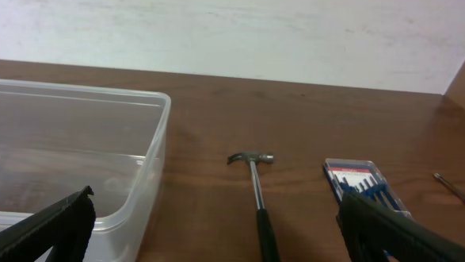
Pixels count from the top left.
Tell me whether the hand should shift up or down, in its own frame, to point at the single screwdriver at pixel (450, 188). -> Down.
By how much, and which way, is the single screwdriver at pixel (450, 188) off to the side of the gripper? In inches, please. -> 12.7 inches right.
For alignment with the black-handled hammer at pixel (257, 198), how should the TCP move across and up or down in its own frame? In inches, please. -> 2.0 inches right and 5.8 inches down.
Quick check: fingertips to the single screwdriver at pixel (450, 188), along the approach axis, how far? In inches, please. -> 8.2 inches.
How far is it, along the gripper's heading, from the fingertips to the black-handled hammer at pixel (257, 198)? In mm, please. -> 171 millimetres.
